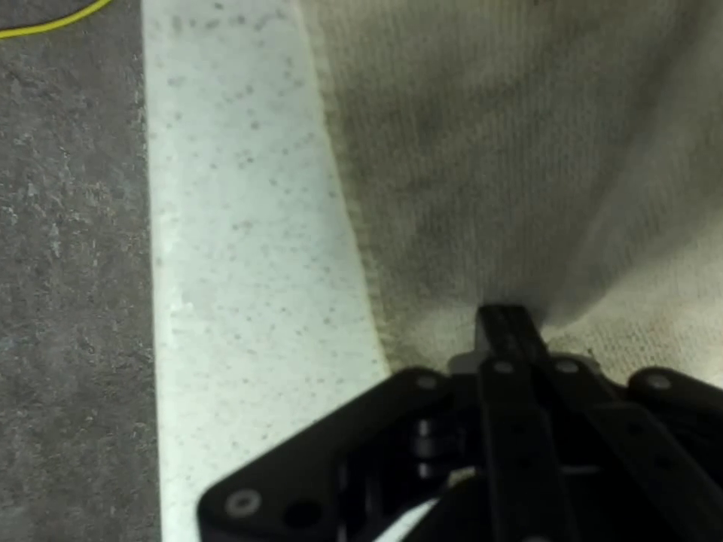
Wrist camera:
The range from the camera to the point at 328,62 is 122 mm.
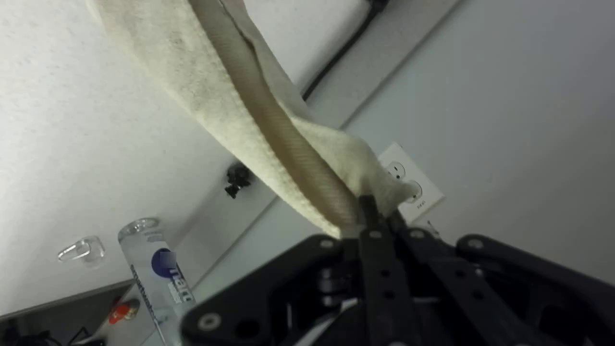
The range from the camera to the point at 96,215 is 587 mm.
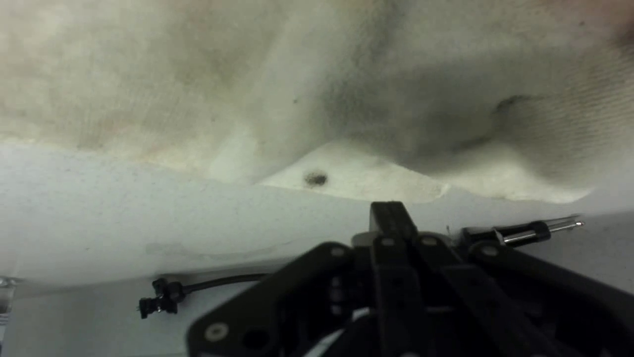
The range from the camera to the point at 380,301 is 90 mm.
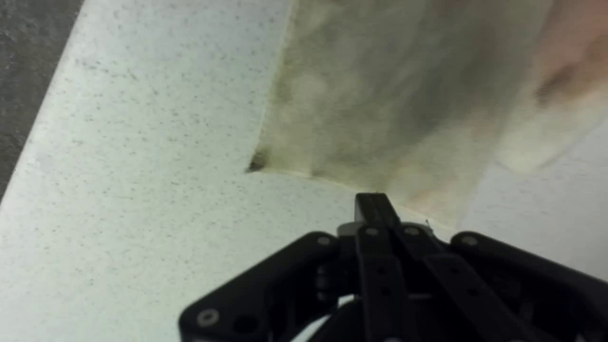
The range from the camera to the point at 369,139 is 217 mm.
